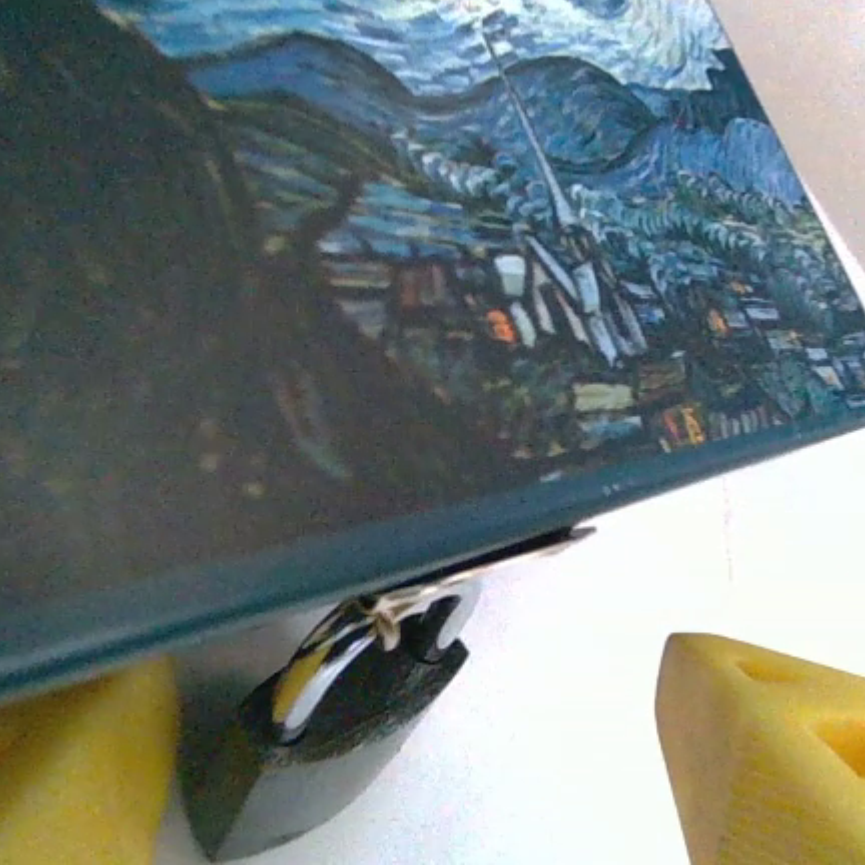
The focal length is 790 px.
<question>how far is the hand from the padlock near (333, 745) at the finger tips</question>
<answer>0.5 inches</answer>
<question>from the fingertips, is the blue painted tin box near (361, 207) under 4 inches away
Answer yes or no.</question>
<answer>Yes</answer>
